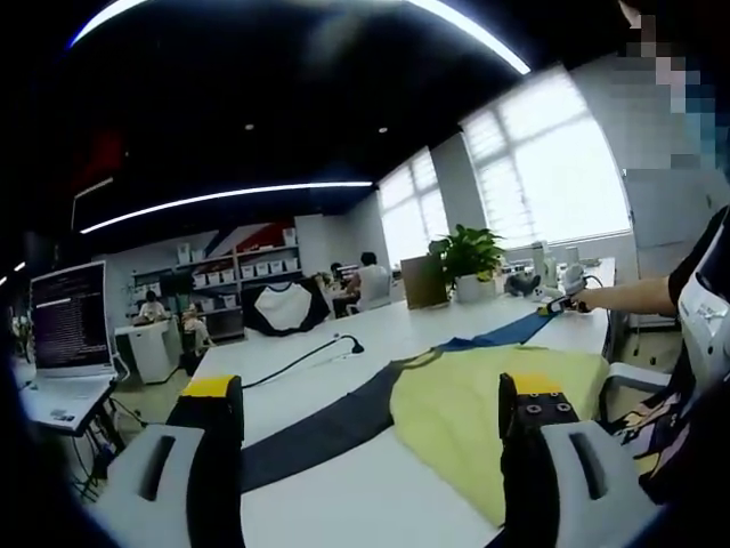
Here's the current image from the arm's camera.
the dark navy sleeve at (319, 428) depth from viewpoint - 13 inches
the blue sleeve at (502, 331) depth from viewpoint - 23 inches
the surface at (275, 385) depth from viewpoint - 20 inches
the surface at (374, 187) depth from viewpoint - 187 inches
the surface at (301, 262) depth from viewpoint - 203 inches
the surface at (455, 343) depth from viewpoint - 23 inches
